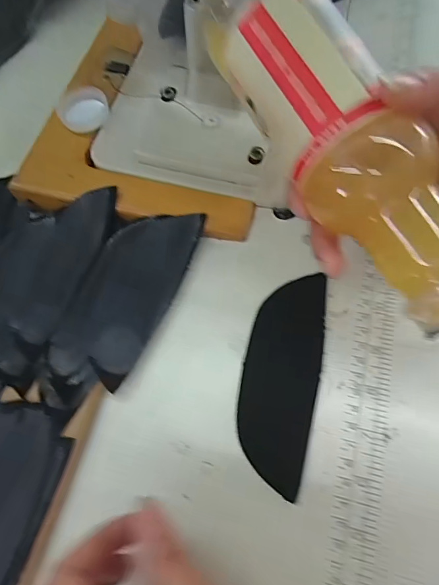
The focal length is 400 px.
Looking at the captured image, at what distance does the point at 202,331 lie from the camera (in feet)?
0.869

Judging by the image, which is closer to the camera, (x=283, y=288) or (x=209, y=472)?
(x=209, y=472)

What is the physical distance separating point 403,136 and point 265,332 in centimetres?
13.8

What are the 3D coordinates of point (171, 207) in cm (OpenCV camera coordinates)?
(-3.6, -6.3, 30.1)

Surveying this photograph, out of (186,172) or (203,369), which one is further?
(186,172)

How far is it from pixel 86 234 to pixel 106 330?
77 millimetres

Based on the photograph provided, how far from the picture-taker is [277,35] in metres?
0.186

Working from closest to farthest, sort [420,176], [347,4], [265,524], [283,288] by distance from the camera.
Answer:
[420,176] → [265,524] → [283,288] → [347,4]

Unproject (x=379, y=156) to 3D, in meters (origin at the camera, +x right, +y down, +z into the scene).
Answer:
(0.070, -0.060, 0.176)

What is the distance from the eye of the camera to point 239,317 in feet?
0.881

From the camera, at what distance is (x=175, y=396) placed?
0.250m

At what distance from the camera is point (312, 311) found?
261mm

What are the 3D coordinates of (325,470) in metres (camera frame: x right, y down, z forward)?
(0.059, 0.098, 0.222)

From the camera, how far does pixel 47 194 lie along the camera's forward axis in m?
0.311

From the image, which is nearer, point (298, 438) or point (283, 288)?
point (298, 438)

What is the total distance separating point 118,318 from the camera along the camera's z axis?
270 millimetres

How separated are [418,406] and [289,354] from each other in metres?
0.079

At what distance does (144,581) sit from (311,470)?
0.347ft

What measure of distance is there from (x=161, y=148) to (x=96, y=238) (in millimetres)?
88

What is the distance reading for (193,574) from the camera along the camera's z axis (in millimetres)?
158

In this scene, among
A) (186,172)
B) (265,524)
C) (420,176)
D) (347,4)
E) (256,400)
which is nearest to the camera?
(420,176)

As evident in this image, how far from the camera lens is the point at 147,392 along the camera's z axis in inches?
9.88

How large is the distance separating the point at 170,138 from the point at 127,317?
0.147 metres
